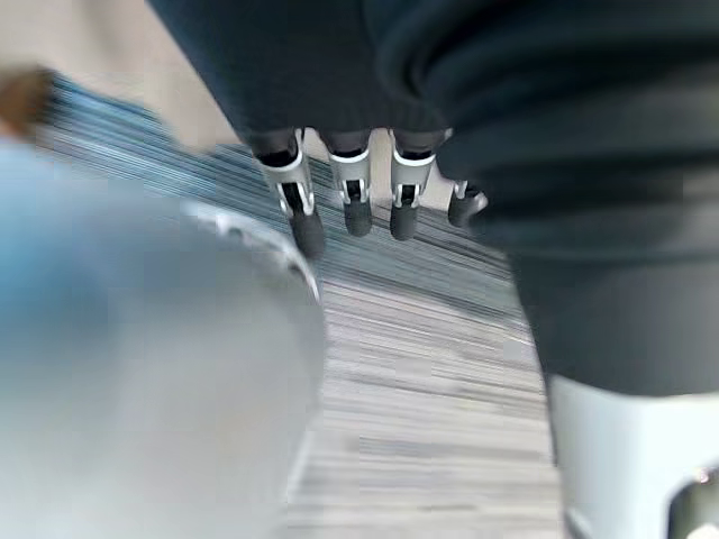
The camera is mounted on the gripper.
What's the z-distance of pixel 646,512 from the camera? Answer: It's 64 mm away.
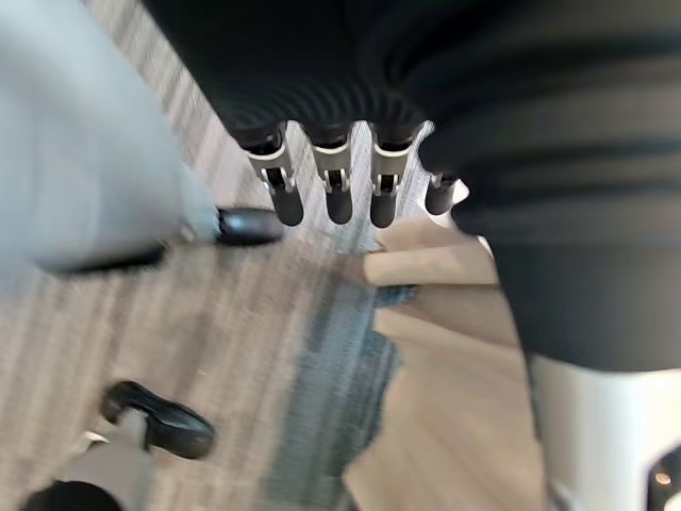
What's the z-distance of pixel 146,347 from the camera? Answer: It's 555 mm away.
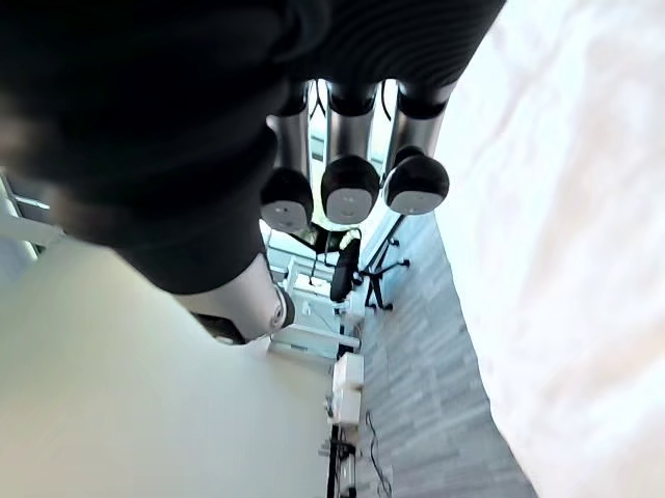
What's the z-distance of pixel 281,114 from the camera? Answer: It's 119 mm away.
